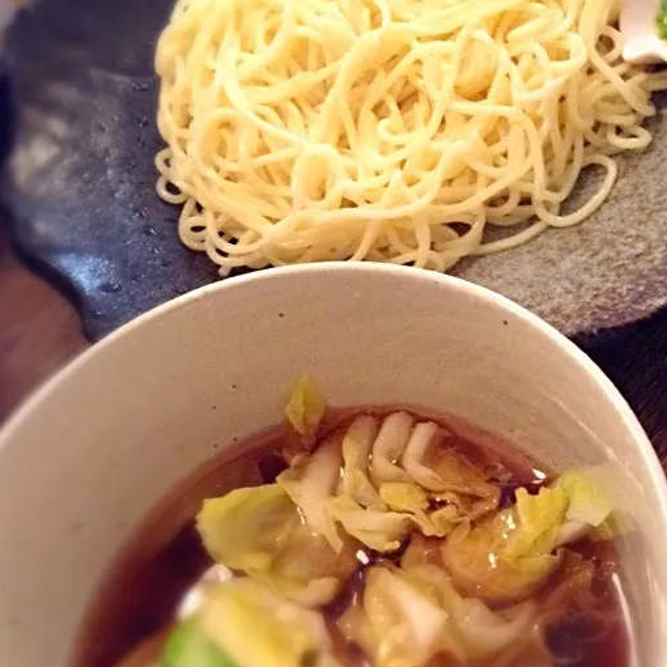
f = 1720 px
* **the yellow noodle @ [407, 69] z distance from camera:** 0.48m
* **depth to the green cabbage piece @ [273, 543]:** 0.33m
